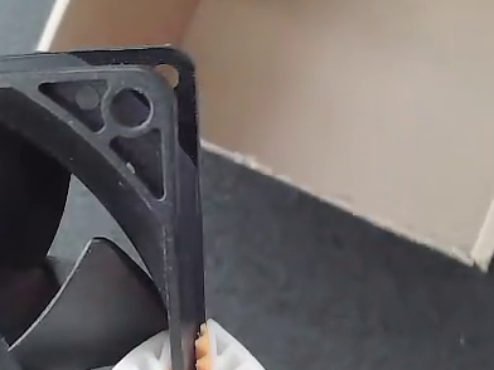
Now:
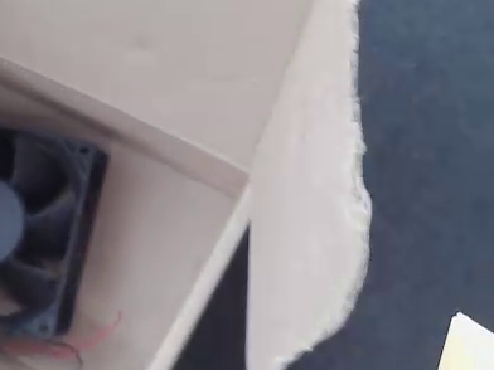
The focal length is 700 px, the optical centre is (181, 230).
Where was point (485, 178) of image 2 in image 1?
out of view
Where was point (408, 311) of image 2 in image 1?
out of view
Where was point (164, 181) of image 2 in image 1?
out of view
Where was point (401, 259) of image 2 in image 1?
out of view
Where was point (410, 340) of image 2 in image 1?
out of view
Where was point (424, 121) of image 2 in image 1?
out of view
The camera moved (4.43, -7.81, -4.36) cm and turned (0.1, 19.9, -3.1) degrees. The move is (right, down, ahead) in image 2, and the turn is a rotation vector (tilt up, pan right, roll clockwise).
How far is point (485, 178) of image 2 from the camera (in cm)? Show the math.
Match in image 1: out of view, so can't triangulate
Estimated depth ≈ 32.5 cm
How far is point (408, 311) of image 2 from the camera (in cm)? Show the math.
Match in image 1: out of view, so can't triangulate
Estimated depth ≈ 32.3 cm
